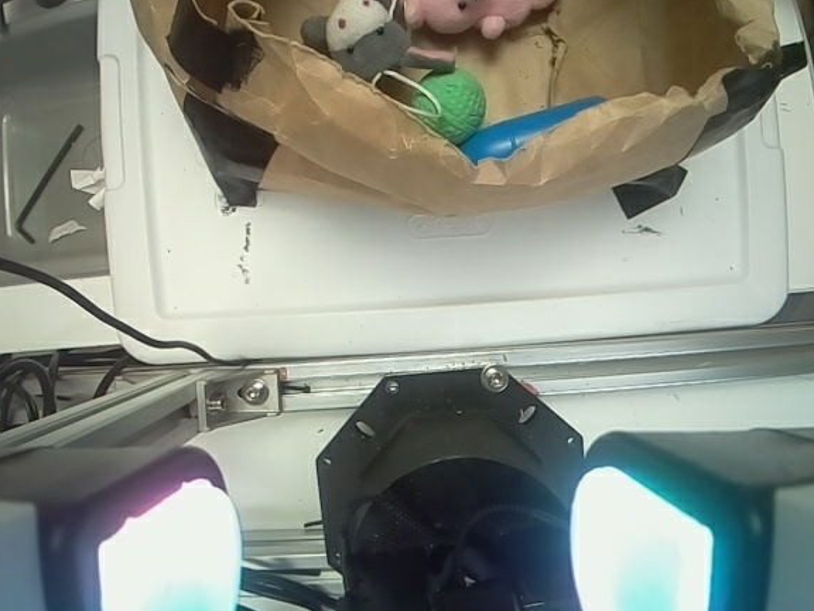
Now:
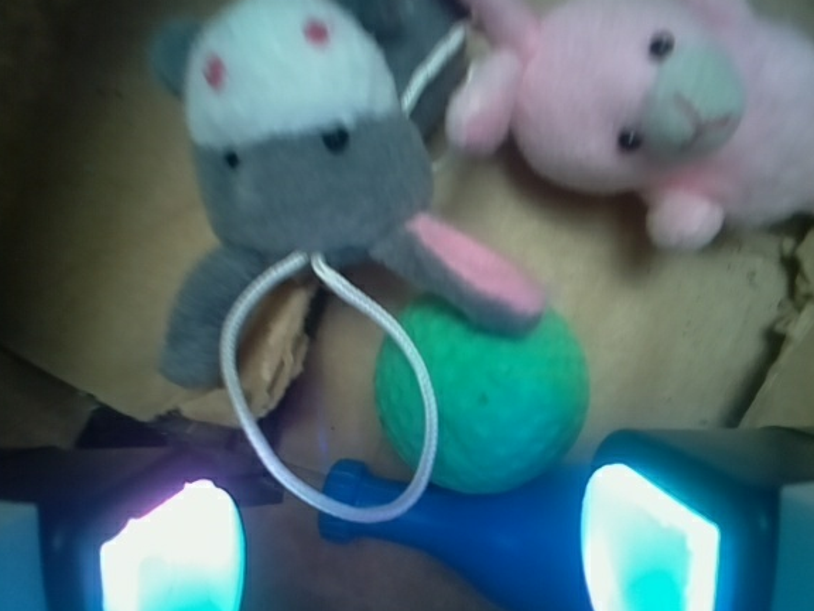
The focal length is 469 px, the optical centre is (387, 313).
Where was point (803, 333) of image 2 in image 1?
[561, 54]
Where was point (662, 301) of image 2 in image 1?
[506, 67]
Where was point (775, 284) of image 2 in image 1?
[547, 43]
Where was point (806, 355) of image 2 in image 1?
[570, 63]
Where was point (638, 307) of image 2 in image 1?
[498, 73]
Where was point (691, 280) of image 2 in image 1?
[514, 55]
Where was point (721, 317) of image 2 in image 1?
[531, 63]
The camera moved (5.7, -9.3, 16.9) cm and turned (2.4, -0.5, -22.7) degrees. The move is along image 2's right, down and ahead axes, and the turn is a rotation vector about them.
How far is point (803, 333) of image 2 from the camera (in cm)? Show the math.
Match in image 1: (561, 54)
Lens distortion: too large to triangulate
Estimated depth ≈ 10.2 cm
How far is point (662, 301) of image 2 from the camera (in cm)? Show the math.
Match in image 1: (506, 67)
Lens distortion: small
With the camera's turn undone = (506, 67) rotated by (-2.4, 0.5, 22.7) degrees = (589, 155)
Shift in y = 155 - 301 = -146 px
Pixels from centre = 155 - 313 = -158 px
Depth = (focal length × move down - pixels from centre × move ahead) / shift = (469 × (-9.3) - (-158) × 16.9) / (-146) = (-4361.7 - (-2670.2)) / (-146) = -1691.5 / (-146) = 11.6 cm
